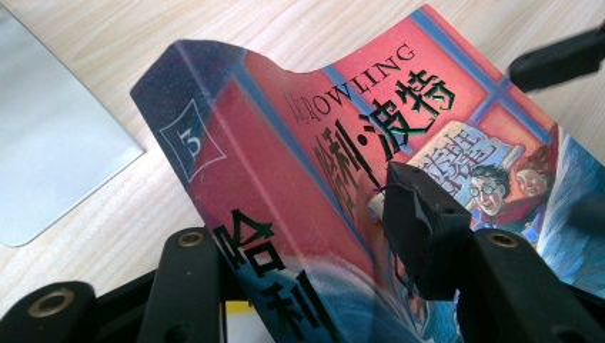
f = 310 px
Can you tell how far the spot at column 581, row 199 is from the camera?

~134 millimeters

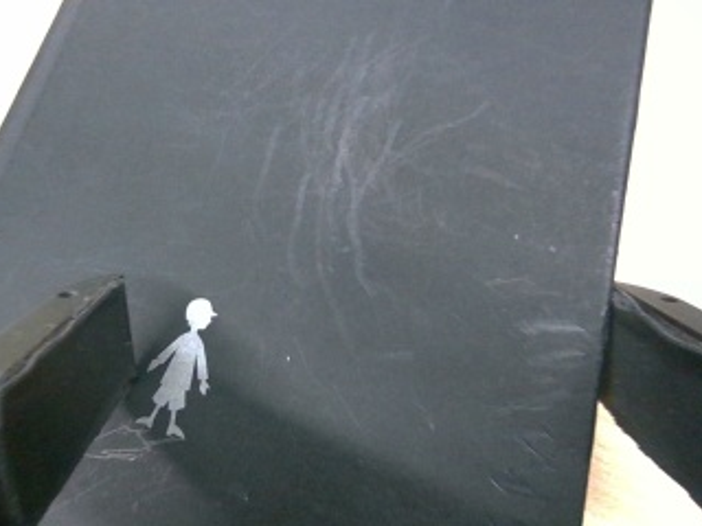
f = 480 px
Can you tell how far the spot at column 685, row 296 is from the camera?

~124 millimeters

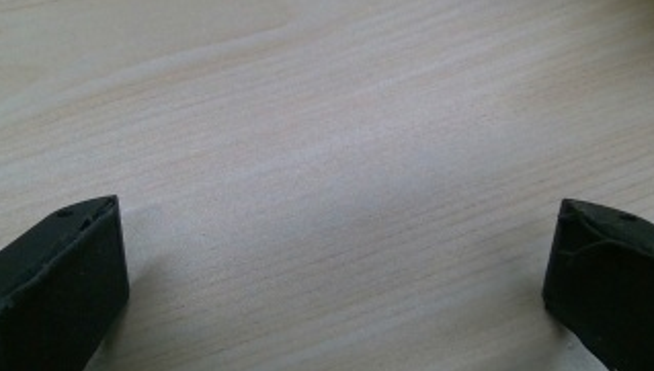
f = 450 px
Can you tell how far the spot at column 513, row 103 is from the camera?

~125 millimeters

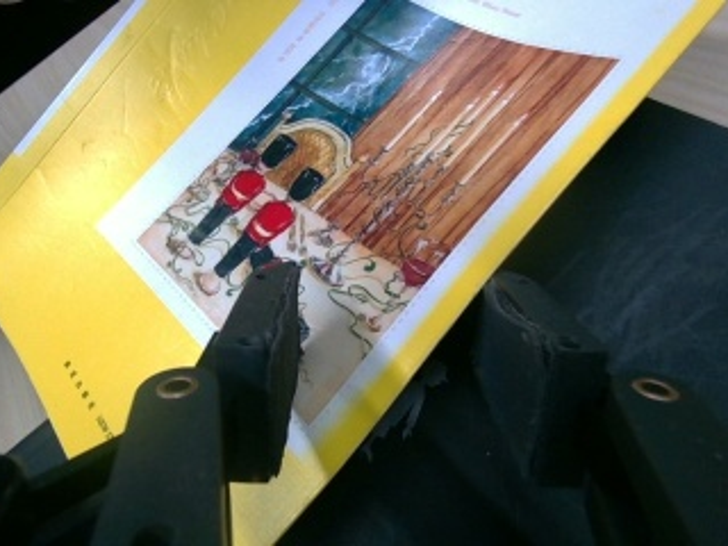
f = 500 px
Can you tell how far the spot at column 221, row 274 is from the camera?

~128 millimeters

